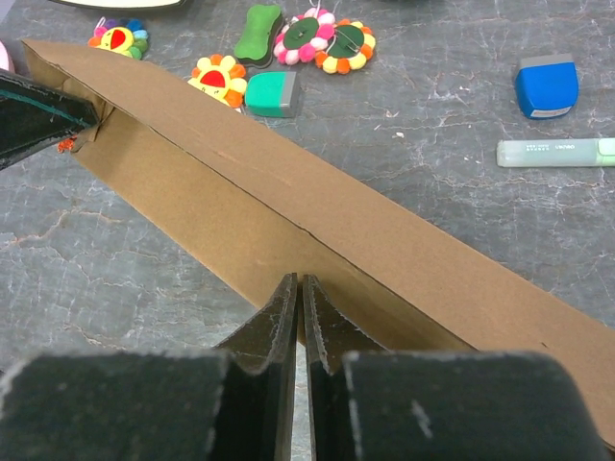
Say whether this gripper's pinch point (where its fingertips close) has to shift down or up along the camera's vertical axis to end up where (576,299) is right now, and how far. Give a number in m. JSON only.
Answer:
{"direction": "down", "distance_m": 0.032}

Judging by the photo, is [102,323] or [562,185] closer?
[562,185]

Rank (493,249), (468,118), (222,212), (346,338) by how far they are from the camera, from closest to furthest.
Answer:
(346,338) → (222,212) → (493,249) → (468,118)

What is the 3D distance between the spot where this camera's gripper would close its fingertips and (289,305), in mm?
40

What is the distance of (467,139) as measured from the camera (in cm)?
34.2

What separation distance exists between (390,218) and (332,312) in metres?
0.070

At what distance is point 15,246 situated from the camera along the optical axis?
41.8cm

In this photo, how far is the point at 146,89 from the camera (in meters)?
0.172

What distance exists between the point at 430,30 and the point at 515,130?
14.0cm

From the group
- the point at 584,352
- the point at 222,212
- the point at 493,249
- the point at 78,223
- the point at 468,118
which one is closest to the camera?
the point at 584,352

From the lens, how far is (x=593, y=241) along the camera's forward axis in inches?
11.65

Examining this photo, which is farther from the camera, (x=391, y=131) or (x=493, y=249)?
(x=391, y=131)

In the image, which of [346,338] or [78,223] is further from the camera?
[78,223]

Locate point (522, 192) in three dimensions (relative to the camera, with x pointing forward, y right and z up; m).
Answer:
(0.318, 0.185, 0.033)

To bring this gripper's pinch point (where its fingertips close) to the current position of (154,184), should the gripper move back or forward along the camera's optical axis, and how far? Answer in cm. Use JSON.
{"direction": "forward", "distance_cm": 3.5}

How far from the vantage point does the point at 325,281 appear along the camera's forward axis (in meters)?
0.156

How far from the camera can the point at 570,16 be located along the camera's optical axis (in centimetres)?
35.5

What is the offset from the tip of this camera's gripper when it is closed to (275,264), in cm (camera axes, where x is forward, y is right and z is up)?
(1.1, -1.1, 0.7)

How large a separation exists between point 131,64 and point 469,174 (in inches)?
10.89

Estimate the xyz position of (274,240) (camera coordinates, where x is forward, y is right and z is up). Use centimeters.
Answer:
(16.1, -1.4, -0.4)

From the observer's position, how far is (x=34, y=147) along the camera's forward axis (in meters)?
0.176

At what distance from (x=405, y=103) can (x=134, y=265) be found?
0.315 metres

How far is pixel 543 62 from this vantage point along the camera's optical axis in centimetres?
32.5

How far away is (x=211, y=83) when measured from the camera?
0.397 meters

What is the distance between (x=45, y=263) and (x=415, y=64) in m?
0.442

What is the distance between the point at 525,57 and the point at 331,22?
19.1 centimetres

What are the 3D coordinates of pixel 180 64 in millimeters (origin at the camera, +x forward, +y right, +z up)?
(443, -149, 198)
